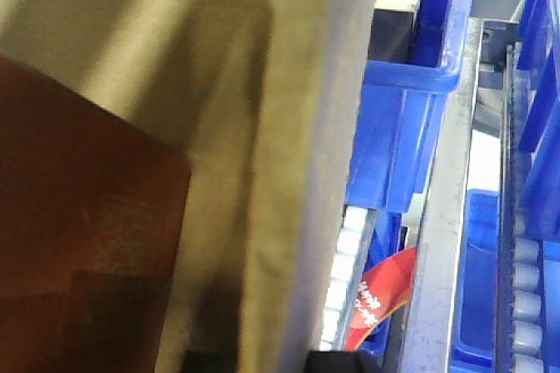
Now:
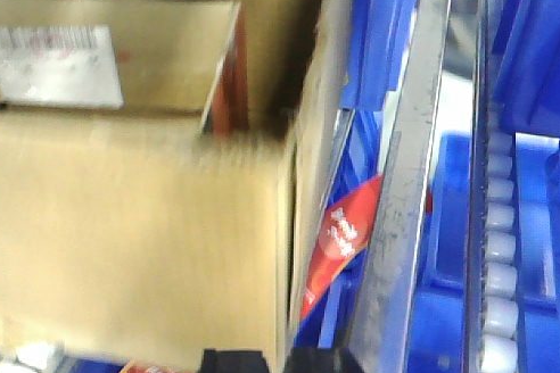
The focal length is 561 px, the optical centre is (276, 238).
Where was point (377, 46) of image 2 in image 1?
[401, 155]
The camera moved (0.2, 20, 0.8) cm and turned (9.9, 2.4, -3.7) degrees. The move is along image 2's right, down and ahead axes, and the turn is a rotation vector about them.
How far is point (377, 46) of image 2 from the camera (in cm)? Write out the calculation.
Same point in image 1: (401, 155)
Lens distortion: small
Corrected for the turn = (401, 155) rotated by (-9.9, -2.4, 3.7) degrees = (377, 260)
Disparity in y = 260 - 46 = 214 px
Pixels from centre = 260 - 238 = 22 px
Depth = (focal length × move down - pixels from centre × move ahead) / disparity = (561 × 20 - 22 × 0.8) / 214 = (11220 - 17.6) / 214 = 11202.4 / 214 = 52.3 cm
